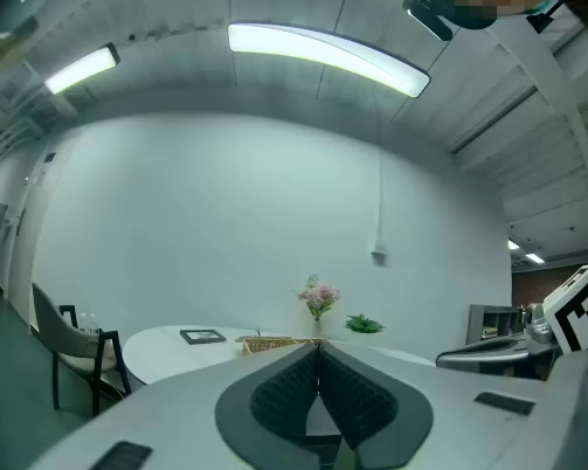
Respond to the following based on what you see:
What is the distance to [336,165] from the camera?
1237mm

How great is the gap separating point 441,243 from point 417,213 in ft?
1.102

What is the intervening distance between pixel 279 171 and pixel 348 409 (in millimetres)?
1234

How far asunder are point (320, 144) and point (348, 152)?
0.224 metres

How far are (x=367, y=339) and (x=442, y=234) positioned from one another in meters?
1.138

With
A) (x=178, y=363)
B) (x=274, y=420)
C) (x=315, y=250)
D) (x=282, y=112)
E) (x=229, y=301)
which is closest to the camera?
(x=274, y=420)

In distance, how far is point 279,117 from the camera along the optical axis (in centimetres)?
133.1

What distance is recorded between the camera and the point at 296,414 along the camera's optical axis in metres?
0.067

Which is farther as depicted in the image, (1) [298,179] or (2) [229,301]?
(1) [298,179]

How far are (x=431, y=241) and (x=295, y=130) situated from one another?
4.557ft

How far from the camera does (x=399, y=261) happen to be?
1.081m

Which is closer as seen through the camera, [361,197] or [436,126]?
[361,197]

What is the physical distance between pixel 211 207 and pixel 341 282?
91.8 centimetres

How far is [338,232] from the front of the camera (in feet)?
3.578

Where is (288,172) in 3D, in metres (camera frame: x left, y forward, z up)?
(0.044, 1.178, 0.420)

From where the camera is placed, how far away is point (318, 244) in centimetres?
105.5

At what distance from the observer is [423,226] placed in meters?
1.189

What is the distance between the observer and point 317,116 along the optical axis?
1.377 meters

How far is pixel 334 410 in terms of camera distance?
0.227 ft

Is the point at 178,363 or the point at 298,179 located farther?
the point at 298,179

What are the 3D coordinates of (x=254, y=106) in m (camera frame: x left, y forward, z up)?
(0.352, 1.350, 1.075)

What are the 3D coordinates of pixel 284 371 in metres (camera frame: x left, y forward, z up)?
(0.006, 0.069, -0.063)

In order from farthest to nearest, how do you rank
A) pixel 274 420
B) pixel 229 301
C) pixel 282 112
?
pixel 282 112 → pixel 229 301 → pixel 274 420
